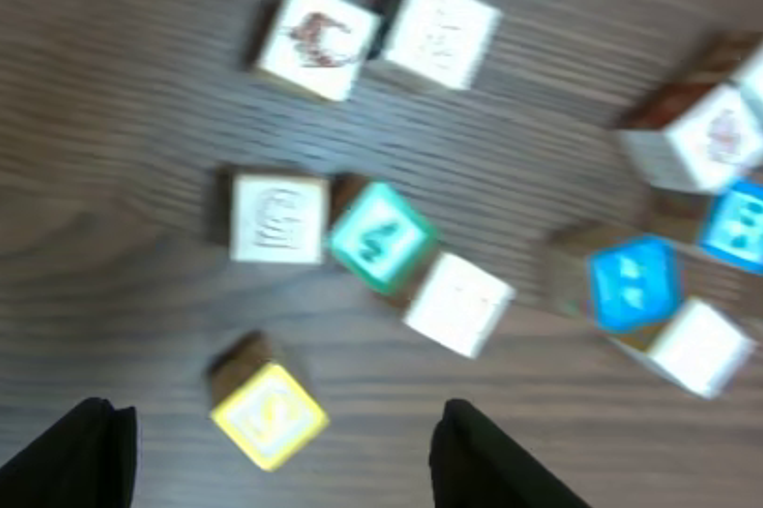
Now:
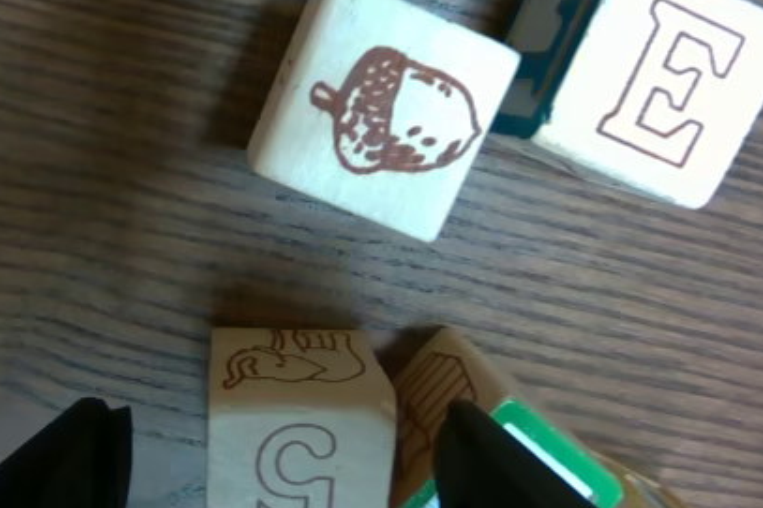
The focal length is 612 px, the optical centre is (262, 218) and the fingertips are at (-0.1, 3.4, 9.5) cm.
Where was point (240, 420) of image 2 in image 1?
[250, 185]
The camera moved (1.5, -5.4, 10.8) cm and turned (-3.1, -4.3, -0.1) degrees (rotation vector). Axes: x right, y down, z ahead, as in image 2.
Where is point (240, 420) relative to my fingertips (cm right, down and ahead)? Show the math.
Match in image 1: (250, 185)
Lens distortion: small
Corrected for the turn = (250, 185) rotated by (3.1, 4.3, 0.1) degrees = (296, 152)
Disparity in y = 152 - 420 = -268 px
Pixels from centre = 152 - 218 = -66 px
Depth = (focal length × move down - pixels from centre × move ahead) / disparity = (612 × (-5.4) - (-66) × 10.8) / (-268) = (-3304.8 - (-712.8)) / (-268) = -2592 / (-268) = 9.7 cm
Right of the camera = (x - centre x) × depth / focal length = (240 - 262) × 9.7 / 612 = -0.3 cm
Down from the camera = (y - centre y) × depth / focal length = (420 - 218) × 9.7 / 612 = 3.2 cm
Offset = (right, down, depth) - fingertips = (-0.3, 3.2, 9.7) - (-0.1, 3.4, 9.5) = (-0.2, -0.2, 0.2) cm
If I closed now, would that point be between the fingertips? yes
